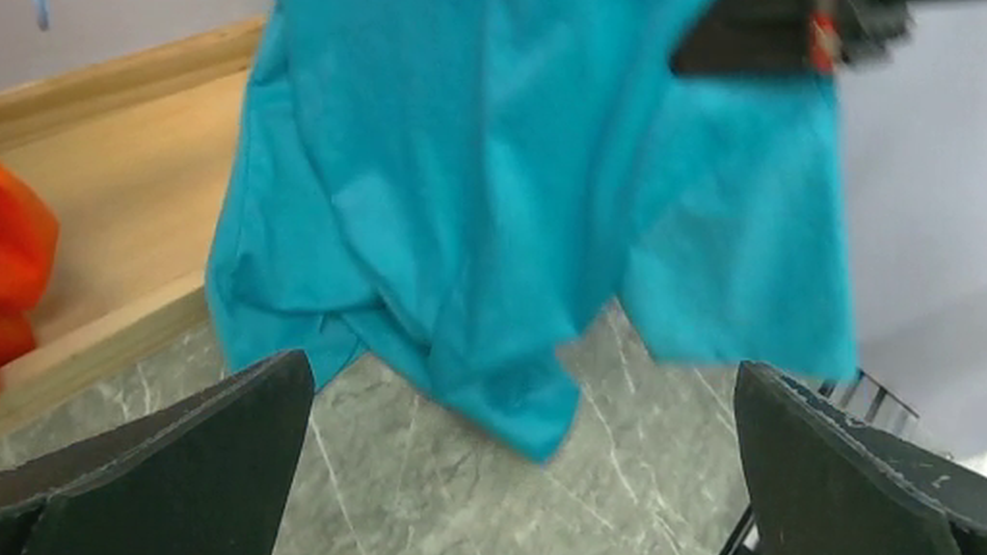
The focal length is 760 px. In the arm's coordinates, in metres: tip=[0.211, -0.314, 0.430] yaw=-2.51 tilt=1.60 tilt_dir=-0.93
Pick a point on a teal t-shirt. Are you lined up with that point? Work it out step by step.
Teal t-shirt: at (475, 162)
Spot straight below the gripper: below the image
Gap right in the image: about 0.020 m
Gap up in the image: about 0.288 m
Image right, in the arm's axes = (cos(yaw), sin(yaw)) = (cos(-2.51), sin(-2.51)) = (-0.807, -0.590)
Image up, in the arm's axes = (-sin(yaw), cos(yaw)) = (0.590, -0.807)
Move = gap right * image right + gap up * image up = 0.020 * (-0.807, -0.590) + 0.288 * (0.590, -0.807) = (0.154, -0.244) m
Target = tip + move = (0.211, -0.314) + (0.154, -0.244) = (0.365, -0.558) m
Length of the move = sqrt(0.154^2 + (-0.244)^2) = 0.289 m
Lined up (within 0.02 m)? 0.289 >= 0.02, so no
